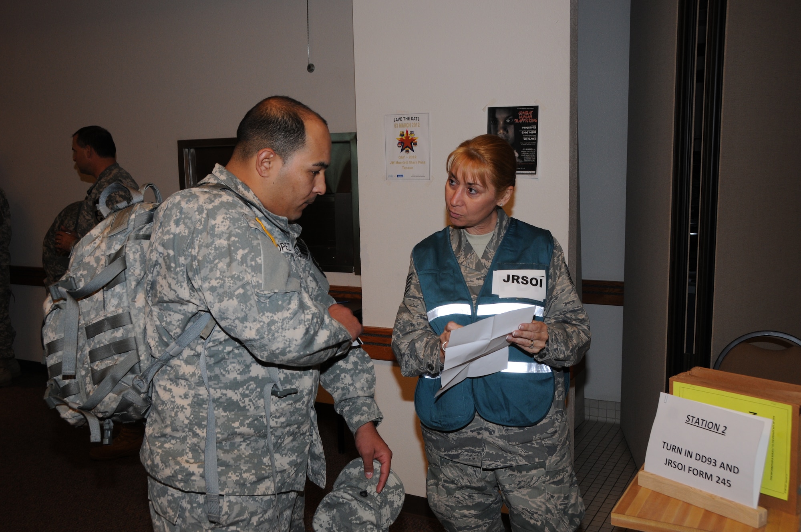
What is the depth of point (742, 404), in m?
1.23
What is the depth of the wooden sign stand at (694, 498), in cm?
126.5
